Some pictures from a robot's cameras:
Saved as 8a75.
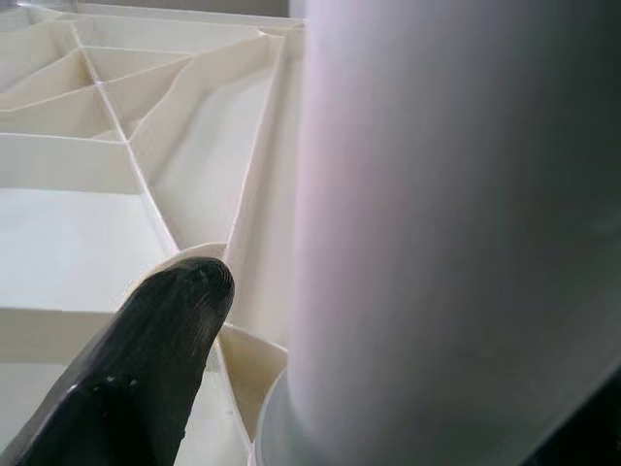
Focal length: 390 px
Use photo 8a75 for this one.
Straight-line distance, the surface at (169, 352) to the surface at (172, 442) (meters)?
0.015 m
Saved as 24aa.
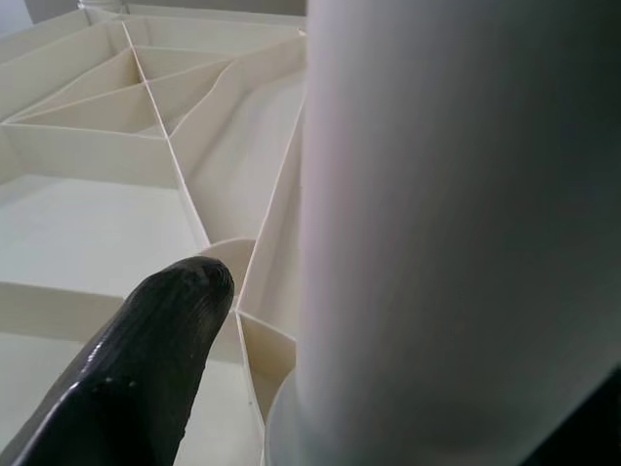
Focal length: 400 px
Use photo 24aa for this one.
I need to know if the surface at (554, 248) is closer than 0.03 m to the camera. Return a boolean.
false
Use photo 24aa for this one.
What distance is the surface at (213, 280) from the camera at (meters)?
0.084 m
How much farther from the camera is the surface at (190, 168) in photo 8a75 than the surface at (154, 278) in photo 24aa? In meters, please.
0.192 m
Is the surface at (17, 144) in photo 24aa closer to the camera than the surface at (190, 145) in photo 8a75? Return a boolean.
true
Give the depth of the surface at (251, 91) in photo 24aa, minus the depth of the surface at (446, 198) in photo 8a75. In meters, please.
0.311 m
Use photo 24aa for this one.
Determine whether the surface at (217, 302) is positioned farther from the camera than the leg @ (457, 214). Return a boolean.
true
